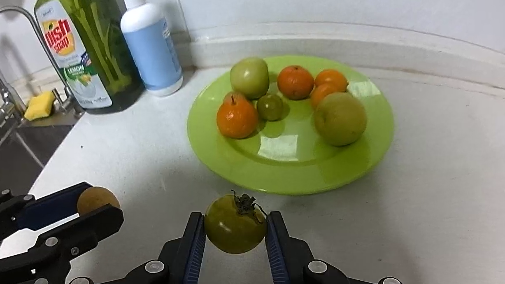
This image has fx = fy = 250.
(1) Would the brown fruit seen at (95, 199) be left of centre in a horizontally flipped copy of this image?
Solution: no
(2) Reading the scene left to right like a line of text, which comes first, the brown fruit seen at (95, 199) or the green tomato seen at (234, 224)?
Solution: the brown fruit
